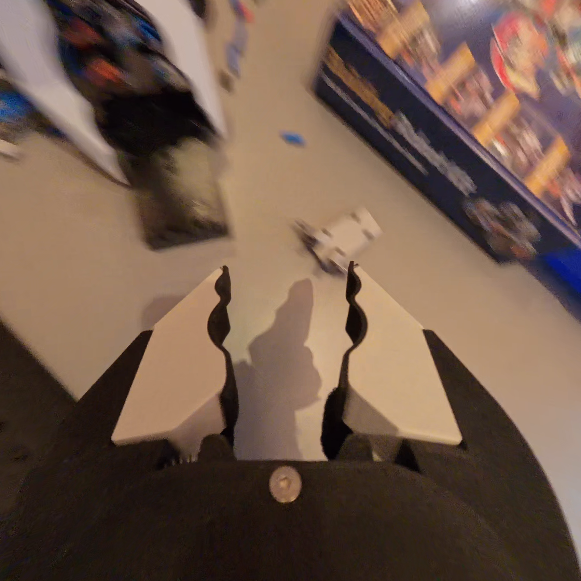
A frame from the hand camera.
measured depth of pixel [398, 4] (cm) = 19.0
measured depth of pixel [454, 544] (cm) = 4.2
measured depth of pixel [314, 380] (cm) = 19.8
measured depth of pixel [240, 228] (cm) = 21.0
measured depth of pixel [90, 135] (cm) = 16.0
